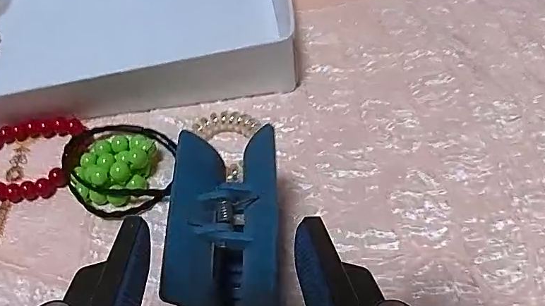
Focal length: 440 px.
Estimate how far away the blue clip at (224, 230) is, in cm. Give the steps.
True size: about 3.3 cm
Endpoints: (165, 232), (278, 230)
Apparent size = sqrt((278 - 165)^2 + (232 - 230)^2) = 113 px
Distance = focal length * true size / apparent size = 440 * 3.3 / 113 = 12.8 cm
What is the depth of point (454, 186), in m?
0.164
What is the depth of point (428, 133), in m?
0.185
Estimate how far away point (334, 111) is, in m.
0.205
